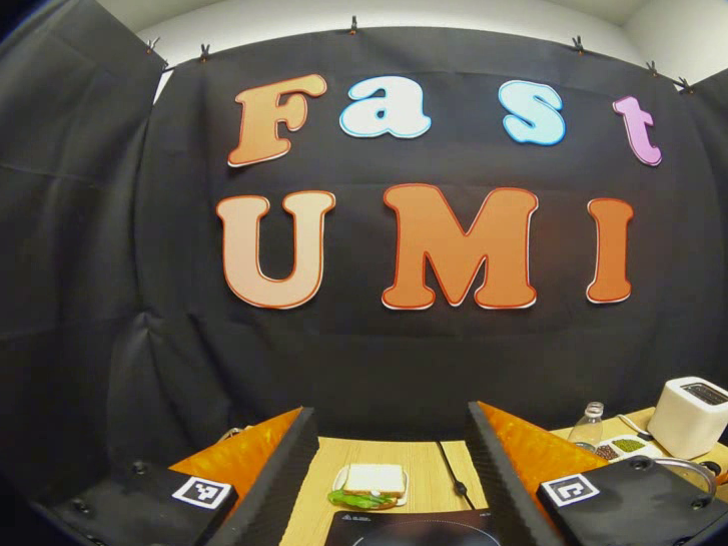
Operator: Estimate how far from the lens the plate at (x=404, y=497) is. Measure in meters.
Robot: 0.432
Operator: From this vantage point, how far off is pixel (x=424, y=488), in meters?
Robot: 0.465
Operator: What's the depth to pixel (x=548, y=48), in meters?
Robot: 0.627
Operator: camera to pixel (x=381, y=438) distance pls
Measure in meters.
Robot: 0.692
